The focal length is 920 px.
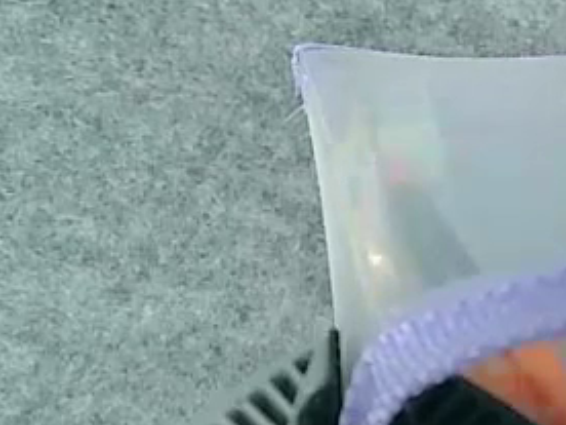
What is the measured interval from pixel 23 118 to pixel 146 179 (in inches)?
1.57

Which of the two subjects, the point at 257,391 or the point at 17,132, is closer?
the point at 257,391

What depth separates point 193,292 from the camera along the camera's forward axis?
0.29m

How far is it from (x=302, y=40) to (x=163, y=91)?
4.7 centimetres

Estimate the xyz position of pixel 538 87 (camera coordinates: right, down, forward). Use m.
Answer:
(0.079, -0.039, 0.280)

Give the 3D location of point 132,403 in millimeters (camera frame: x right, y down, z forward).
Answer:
(-43, 55, 279)

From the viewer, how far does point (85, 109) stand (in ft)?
0.96

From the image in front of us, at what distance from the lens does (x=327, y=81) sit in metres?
0.29

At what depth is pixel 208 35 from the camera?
0.988 feet

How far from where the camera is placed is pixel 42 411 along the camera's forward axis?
0.28 m

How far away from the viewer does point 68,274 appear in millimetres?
284

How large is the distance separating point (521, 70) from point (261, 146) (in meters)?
0.09

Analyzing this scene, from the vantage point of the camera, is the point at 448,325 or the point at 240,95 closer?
the point at 448,325

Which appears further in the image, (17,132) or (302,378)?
(17,132)

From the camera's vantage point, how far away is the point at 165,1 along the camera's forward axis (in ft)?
0.99

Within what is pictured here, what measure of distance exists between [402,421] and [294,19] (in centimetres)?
20.8

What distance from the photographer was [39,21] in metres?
0.30
